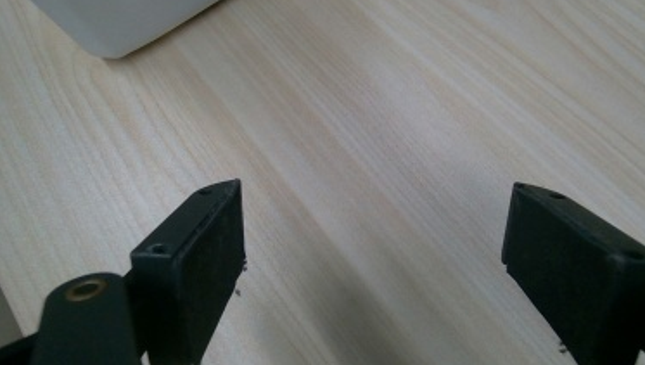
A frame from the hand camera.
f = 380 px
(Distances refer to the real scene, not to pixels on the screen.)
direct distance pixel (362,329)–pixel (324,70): 4.4 inches
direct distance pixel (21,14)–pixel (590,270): 9.9 inches
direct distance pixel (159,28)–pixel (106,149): 2.3 inches
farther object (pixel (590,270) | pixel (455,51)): pixel (455,51)
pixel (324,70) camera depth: 6.7 inches
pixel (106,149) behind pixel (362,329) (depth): 1.1 inches
